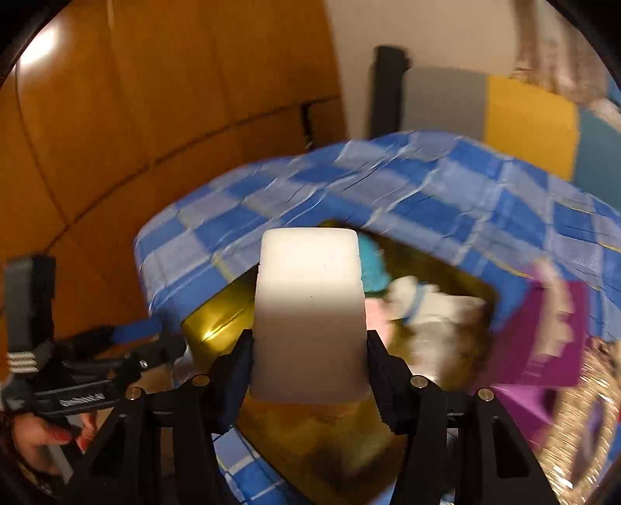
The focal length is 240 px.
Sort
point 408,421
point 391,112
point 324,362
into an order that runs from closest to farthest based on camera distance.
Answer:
1. point 408,421
2. point 324,362
3. point 391,112

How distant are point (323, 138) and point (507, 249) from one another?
119.0cm

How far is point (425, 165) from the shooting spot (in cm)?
53.3

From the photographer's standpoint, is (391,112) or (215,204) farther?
(391,112)

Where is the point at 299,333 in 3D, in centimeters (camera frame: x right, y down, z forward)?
(-0.4, 2.9, 11.0)

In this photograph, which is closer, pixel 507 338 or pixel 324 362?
pixel 324 362

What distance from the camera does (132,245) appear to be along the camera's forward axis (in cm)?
74.0

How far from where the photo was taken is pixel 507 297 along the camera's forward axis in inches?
9.80

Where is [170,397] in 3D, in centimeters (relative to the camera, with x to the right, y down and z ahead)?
(-5.0, 4.5, 6.7)

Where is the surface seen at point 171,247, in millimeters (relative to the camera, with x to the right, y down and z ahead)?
(-333, -60, 508)

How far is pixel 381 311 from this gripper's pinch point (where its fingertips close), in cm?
12.8

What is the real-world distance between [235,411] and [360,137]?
5.188ft

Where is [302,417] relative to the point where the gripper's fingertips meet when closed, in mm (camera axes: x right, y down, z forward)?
(-8, 109, 79)

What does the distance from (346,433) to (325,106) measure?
143.3 centimetres

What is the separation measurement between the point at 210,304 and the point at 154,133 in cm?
77.2

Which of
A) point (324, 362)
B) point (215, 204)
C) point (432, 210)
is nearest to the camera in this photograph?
point (324, 362)

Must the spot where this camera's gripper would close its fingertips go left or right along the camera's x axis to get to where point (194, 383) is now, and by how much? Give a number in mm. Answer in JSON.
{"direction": "left", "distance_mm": 42}

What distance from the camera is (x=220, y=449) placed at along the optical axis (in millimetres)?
195

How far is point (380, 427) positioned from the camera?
7.33 inches

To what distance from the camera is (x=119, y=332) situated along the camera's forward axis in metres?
0.171

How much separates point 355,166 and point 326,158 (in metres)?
0.147

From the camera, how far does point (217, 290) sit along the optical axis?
14.54 inches

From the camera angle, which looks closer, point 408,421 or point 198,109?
point 408,421

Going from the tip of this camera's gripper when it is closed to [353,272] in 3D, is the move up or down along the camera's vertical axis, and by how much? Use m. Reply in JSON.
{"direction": "up", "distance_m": 0.036}

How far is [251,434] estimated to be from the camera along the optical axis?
0.199m

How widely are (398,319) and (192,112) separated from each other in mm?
968

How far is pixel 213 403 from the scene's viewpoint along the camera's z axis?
0.223 ft
